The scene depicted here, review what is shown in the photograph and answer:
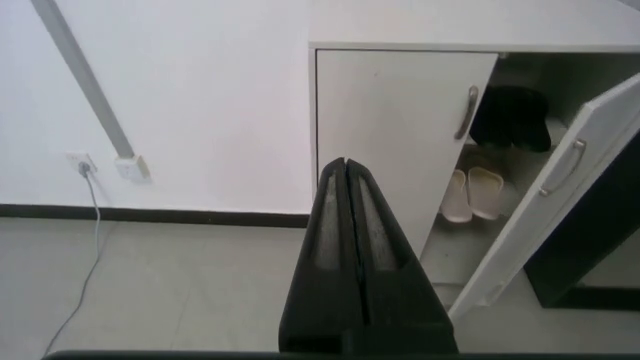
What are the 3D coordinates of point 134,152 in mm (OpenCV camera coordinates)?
(-541, -95, 961)

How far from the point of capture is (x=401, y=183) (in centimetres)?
61.4

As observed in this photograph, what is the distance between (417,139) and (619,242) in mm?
547

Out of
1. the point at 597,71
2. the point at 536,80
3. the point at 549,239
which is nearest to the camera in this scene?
the point at 597,71

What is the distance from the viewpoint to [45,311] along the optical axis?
0.982 m

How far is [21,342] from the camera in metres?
0.924

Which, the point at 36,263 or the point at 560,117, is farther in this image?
the point at 36,263

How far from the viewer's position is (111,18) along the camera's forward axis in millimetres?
695

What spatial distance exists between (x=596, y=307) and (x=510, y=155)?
570mm

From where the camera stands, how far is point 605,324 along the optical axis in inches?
37.51

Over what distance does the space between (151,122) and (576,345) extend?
4.351 ft

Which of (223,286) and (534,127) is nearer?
(534,127)

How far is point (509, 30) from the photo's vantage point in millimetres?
444

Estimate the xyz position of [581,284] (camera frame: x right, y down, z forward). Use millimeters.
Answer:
(729, 277, 902)

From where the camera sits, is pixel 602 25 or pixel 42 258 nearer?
pixel 602 25

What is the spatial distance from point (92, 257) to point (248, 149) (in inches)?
26.72

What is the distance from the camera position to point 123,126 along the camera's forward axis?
0.894 meters

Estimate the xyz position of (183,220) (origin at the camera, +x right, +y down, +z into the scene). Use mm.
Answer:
(-480, 127, 1164)

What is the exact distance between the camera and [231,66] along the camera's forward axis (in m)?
0.758

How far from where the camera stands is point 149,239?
3.735 feet

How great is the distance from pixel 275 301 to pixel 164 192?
0.507 meters

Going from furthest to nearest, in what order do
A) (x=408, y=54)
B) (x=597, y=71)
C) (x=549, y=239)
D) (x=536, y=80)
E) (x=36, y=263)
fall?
(x=36, y=263)
(x=549, y=239)
(x=536, y=80)
(x=597, y=71)
(x=408, y=54)

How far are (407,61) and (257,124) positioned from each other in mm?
513
